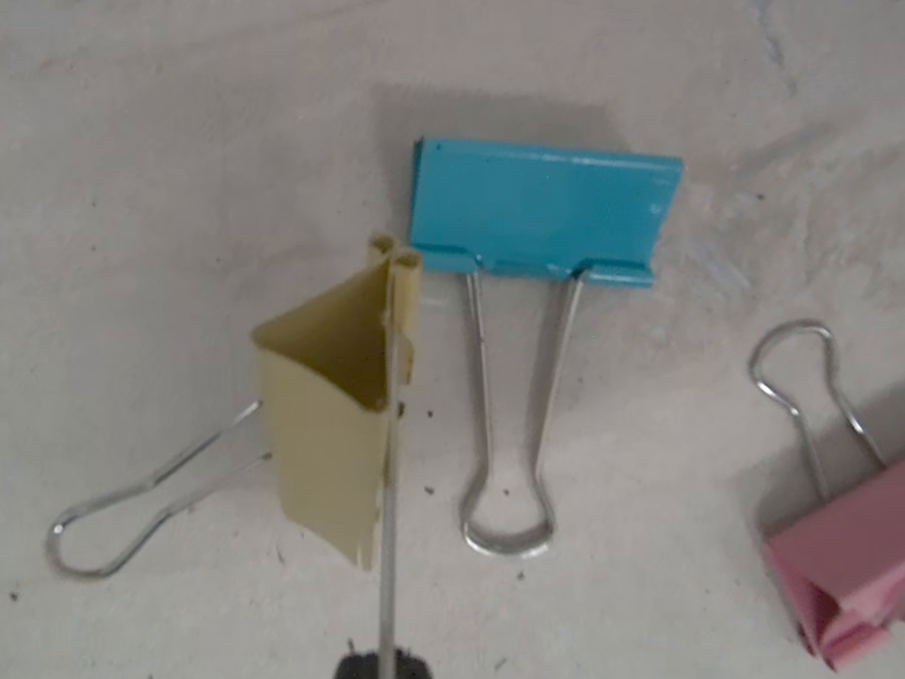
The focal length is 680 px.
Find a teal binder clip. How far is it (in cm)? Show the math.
Position in the image: (516, 212)
Opposite edges: (515, 555), (550, 148)
Span in the image = sqrt((550 - 515)**2 + (555 - 148)**2) = 409 px
Physical span ~ 7.9 cm
Depth = focal length * physical span / span in the image = 680 * 7.9 / 409 = 13.1 cm
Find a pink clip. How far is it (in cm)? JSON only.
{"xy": [870, 559], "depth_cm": 12.8}
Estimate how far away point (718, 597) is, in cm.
14.5
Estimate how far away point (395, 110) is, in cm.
14.9
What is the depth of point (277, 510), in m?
0.143
